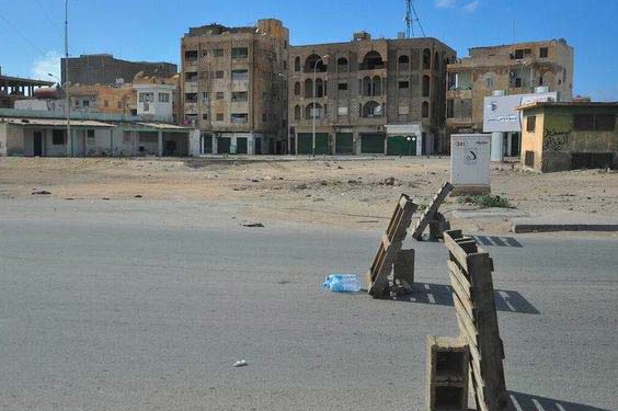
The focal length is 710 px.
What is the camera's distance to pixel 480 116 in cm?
7886

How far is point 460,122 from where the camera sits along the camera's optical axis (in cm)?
7991

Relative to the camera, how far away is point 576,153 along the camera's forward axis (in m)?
33.2

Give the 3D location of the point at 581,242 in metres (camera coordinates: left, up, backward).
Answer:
(-4.50, -0.62, -11.95)

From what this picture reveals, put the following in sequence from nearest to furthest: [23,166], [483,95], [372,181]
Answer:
[372,181] < [23,166] < [483,95]

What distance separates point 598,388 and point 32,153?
204ft

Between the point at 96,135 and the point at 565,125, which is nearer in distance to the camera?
the point at 565,125

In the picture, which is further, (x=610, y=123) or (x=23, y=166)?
(x=23, y=166)

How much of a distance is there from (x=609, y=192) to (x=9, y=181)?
23.7 meters

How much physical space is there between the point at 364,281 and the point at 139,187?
19.2 m

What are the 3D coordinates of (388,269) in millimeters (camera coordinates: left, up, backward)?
(-815, -653, -7355)

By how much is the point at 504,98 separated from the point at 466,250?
53.9 metres

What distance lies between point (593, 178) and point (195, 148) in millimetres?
53542

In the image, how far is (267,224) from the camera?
14.7m

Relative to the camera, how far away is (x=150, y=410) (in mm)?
4300

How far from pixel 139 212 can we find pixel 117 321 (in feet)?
35.8

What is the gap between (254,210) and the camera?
17516mm

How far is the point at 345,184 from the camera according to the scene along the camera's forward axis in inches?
1048

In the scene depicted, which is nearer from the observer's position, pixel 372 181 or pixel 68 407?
pixel 68 407

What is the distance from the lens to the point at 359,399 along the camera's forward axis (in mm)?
4559

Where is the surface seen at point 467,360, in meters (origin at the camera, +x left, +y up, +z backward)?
(-0.95, -0.92, -4.28)

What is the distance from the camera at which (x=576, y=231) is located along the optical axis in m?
13.6

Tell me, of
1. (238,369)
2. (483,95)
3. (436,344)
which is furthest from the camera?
(483,95)
